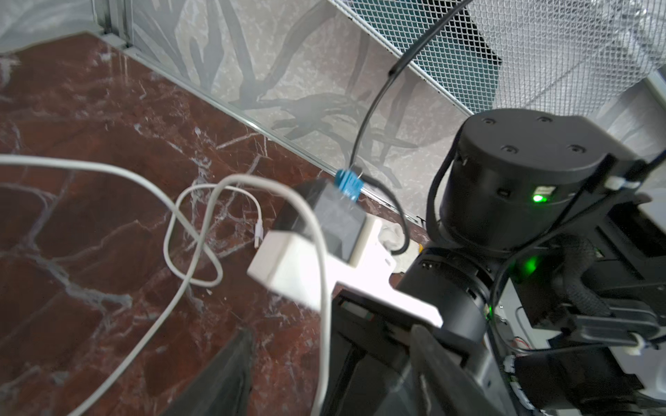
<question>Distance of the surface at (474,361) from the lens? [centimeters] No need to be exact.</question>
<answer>9 centimeters</answer>
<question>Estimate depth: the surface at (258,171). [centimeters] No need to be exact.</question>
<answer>33 centimeters</answer>
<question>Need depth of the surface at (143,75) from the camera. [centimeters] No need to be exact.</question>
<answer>32 centimeters</answer>
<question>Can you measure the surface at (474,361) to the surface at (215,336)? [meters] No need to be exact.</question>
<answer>0.20 meters</answer>
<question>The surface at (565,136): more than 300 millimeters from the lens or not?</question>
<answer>No</answer>
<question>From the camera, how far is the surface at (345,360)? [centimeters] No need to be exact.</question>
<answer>12 centimeters</answer>
